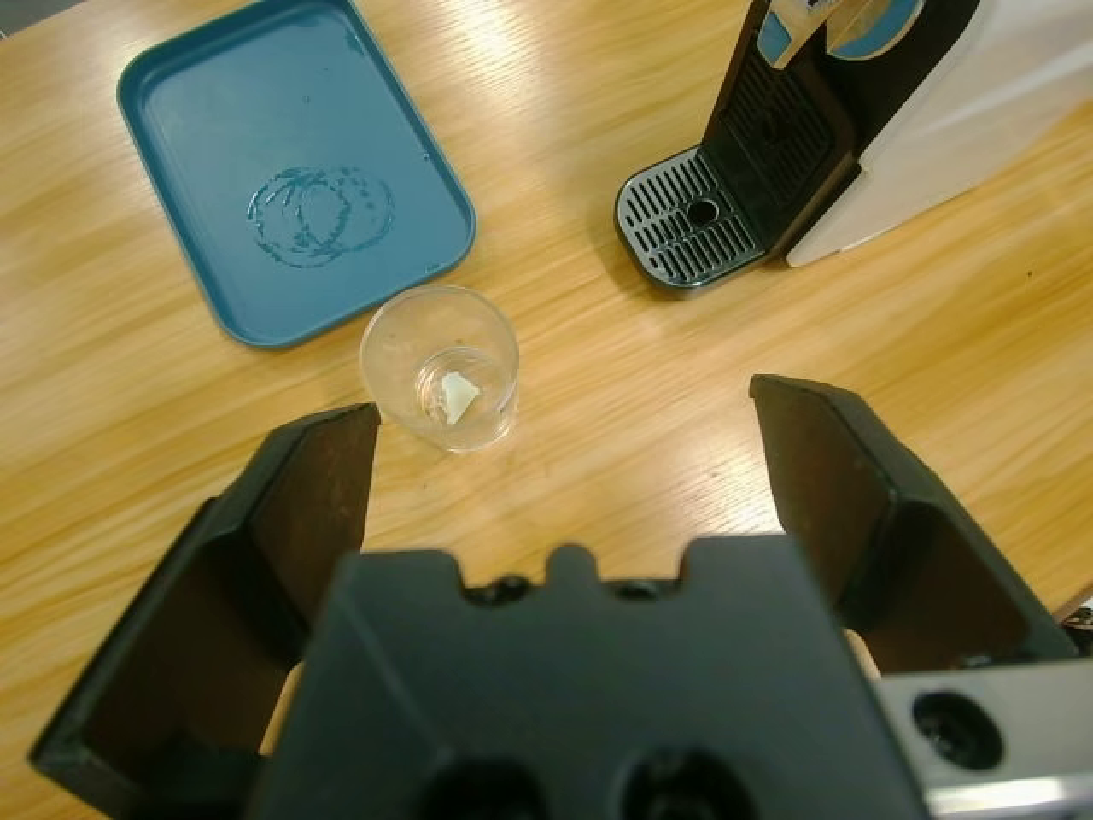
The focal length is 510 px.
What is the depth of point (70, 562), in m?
0.285
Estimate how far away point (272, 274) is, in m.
0.319
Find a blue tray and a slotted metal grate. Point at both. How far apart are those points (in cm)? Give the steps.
Blue tray: pixel (313, 197), depth ~ 32.8 cm
Slotted metal grate: pixel (685, 229), depth ~ 31.6 cm
Gap in the image plane ~ 24.0 cm
Depth gap = 32.8 - 31.6 = 1.2 cm
Total distance = sqrt(gap in the image plane**2 + depth gap**2) = sqrt(24.0**2 + 1.2**2) = 24.0 cm
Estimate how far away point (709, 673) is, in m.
0.046
